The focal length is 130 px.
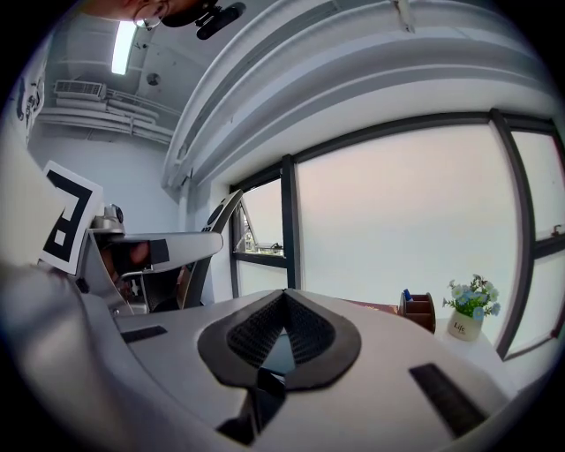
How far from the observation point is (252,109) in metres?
0.762

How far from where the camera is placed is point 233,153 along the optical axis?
1.157 m

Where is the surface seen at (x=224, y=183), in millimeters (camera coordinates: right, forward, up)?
(-744, 1520, 523)

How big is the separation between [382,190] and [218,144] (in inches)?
55.86

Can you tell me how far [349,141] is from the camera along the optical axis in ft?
2.551

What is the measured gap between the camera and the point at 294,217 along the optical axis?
1.003 meters

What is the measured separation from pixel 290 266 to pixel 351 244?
1.515 feet

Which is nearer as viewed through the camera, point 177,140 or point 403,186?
point 403,186

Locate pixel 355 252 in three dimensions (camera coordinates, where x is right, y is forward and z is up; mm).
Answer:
(445, 781, -173)

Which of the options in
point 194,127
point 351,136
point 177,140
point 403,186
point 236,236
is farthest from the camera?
point 194,127

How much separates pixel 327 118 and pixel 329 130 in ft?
0.362

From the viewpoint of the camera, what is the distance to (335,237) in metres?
0.869

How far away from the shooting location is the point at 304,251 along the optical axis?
101.7 centimetres

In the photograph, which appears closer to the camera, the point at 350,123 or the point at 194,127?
the point at 350,123

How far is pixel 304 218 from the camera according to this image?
3.371 ft

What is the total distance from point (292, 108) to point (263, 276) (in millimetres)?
1432

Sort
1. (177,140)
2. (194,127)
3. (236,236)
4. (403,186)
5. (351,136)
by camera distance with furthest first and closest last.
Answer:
(194,127)
(236,236)
(177,140)
(351,136)
(403,186)

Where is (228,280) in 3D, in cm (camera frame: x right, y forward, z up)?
(-69.4, 149.0, -66.8)

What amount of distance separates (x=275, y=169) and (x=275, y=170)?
12 millimetres

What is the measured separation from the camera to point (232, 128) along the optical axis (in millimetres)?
920

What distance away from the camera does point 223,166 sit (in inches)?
49.29

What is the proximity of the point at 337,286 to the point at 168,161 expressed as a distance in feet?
6.701

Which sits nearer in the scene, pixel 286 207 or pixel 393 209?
pixel 393 209
